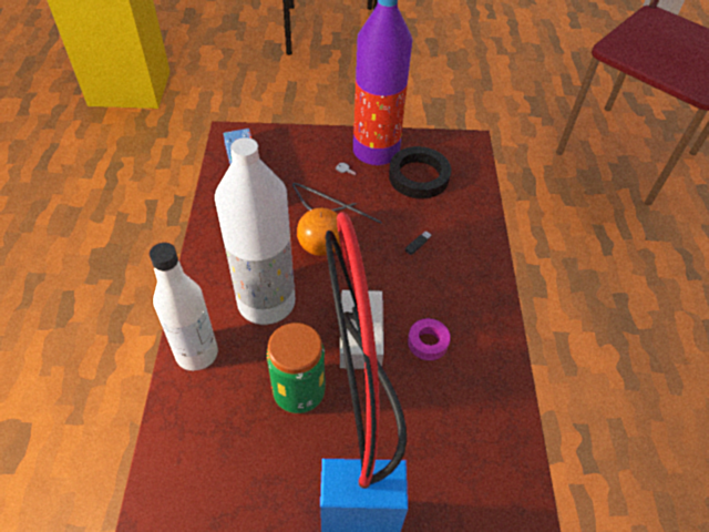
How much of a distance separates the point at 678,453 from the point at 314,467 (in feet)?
4.37

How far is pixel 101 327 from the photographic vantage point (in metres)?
1.89

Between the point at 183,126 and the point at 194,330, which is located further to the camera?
the point at 183,126

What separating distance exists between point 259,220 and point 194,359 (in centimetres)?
24.0

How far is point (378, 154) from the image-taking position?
1128mm

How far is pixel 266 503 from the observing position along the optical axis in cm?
77.3

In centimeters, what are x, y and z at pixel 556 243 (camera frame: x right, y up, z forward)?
(70.1, 7.9, 215.5)

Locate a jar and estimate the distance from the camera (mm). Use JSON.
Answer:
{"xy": [297, 367], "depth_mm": 748}

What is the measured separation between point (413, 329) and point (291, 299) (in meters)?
0.19

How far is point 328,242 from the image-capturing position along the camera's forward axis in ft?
2.23

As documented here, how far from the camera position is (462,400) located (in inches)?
34.09

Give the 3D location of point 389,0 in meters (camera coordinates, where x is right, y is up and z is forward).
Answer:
(0.052, 0.395, 0.924)

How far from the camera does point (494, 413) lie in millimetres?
855

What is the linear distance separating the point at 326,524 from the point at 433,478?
17.2 cm

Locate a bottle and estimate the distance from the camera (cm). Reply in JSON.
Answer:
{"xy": [381, 83], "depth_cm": 100.6}

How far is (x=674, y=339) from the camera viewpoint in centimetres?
193.1

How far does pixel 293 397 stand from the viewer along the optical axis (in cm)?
80.2

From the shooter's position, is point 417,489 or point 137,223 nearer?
point 417,489

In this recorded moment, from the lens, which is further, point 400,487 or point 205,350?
point 205,350
